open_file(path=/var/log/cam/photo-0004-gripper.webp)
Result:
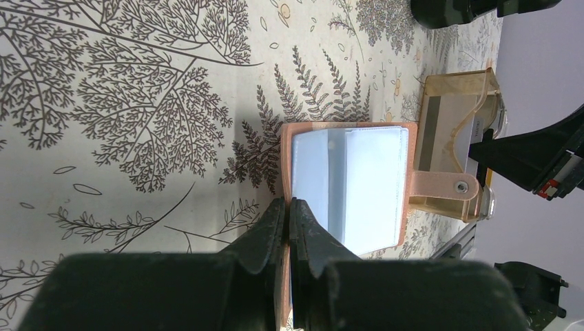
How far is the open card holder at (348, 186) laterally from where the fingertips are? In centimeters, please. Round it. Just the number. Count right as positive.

4

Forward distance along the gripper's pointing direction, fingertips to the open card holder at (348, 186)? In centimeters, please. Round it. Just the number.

4

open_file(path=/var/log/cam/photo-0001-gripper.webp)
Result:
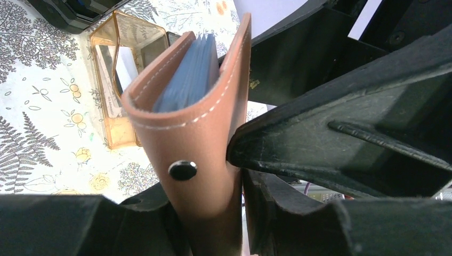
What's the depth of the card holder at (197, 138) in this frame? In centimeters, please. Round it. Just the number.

5

